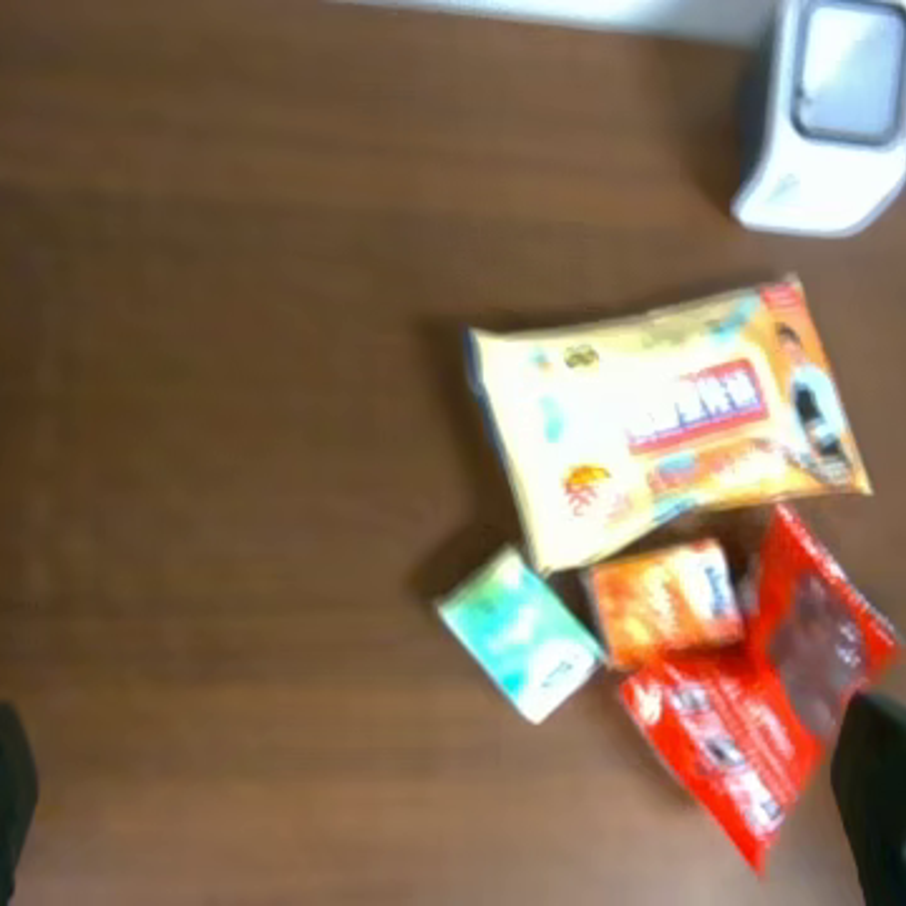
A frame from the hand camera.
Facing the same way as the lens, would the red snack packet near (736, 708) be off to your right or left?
right
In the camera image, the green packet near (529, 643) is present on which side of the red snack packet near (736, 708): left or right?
left
